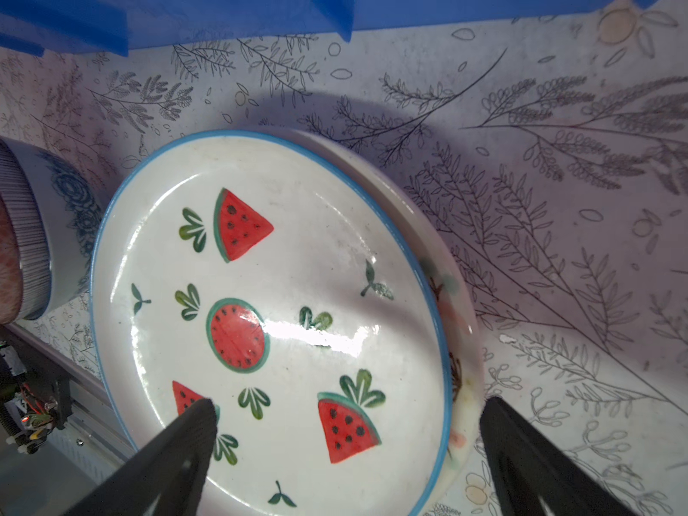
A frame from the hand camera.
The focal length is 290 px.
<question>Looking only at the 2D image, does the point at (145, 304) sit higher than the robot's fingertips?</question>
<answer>yes</answer>
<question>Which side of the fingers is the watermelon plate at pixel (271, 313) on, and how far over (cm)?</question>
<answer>3.8 left</answer>
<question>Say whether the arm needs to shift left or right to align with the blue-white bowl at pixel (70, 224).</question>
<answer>left</answer>
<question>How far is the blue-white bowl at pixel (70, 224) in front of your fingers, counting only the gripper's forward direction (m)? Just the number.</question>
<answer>0.110</answer>
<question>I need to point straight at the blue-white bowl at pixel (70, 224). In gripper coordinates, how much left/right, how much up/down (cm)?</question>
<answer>17.2 left / 2.0 up</answer>
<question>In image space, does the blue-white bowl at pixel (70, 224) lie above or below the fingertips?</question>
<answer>above</answer>
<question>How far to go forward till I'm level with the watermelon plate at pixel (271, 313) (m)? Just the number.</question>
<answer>0.057</answer>
